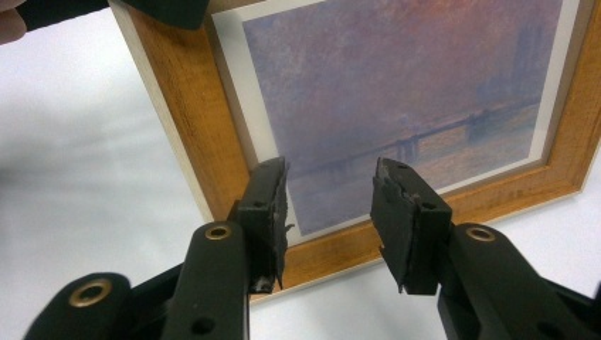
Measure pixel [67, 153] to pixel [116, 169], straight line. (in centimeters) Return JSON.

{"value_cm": 5.7}

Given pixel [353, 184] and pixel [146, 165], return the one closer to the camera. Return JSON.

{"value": "pixel [353, 184]"}

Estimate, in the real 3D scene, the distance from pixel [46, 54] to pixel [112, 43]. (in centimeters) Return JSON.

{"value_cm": 7.9}

